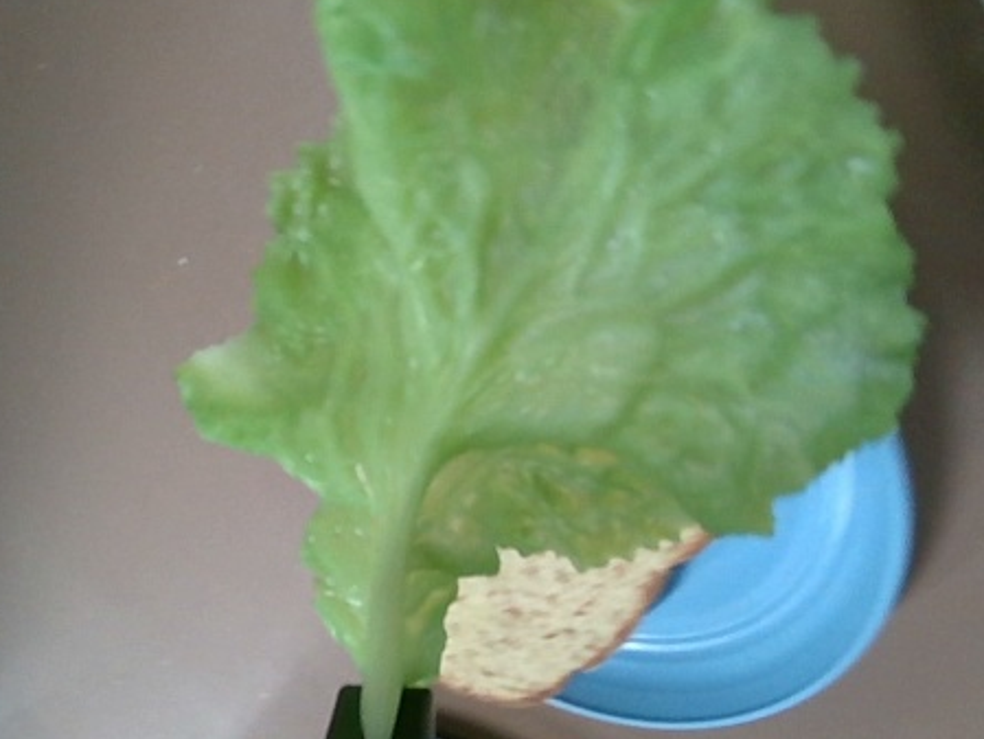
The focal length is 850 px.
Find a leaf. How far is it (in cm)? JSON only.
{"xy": [581, 275], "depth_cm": 12.3}
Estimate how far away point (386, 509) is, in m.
0.130
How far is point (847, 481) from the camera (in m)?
0.235
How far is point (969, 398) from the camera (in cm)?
22.2
